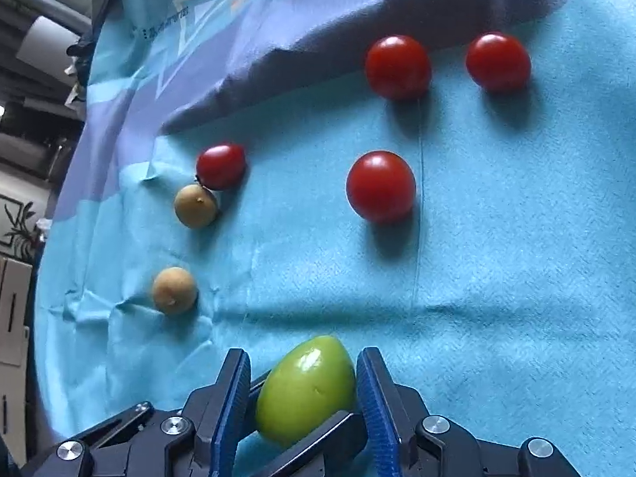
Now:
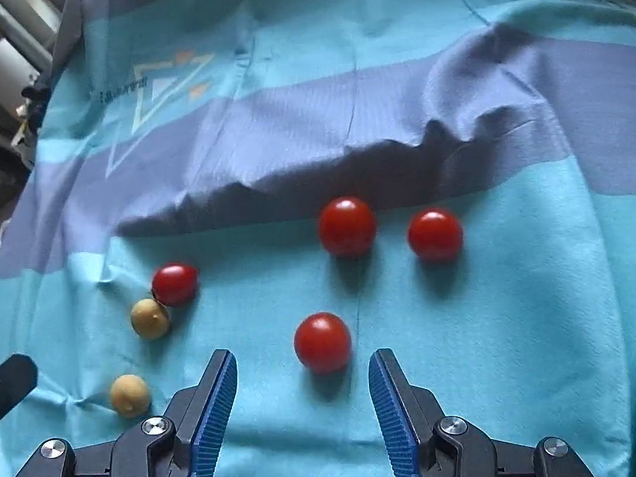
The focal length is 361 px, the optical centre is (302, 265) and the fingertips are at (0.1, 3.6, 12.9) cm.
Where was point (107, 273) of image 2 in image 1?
[152, 170]
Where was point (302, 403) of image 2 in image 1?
[363, 267]
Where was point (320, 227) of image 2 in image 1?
[368, 71]
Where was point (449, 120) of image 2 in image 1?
out of view
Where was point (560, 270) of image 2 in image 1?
out of view
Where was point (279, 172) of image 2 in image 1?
[318, 29]
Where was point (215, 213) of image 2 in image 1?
[258, 85]
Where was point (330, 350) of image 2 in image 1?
[392, 194]
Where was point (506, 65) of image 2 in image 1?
out of view
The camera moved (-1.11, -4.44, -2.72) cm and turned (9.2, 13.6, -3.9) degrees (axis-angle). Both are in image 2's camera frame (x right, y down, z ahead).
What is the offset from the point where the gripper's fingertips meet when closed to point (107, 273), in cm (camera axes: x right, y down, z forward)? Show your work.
In image 1: (152, 170)
Lens distortion: too large to triangulate
Depth: about 23.2 cm
Right of the camera: about -14.0 cm
Down from the camera: about 0.5 cm
Offset = (right, down, depth) - fingertips = (-14.0, 0.5, 23.2) - (0.1, 3.6, 12.9) = (-14.1, -3.1, 10.3) cm
If I closed now, would that point be between the fingertips? no
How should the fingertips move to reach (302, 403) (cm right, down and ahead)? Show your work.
In image 1: (363, 267)
Lens distortion: too large to triangulate
Depth: about 17.1 cm
Right of the camera: about 0.0 cm
Down from the camera: about 6.9 cm
Offset = (right, down, depth) - fingertips = (0.0, 6.9, 17.1) - (0.1, 3.6, 12.9) = (-0.1, 3.3, 4.2) cm
If I closed now, would that point be between the fingertips? no
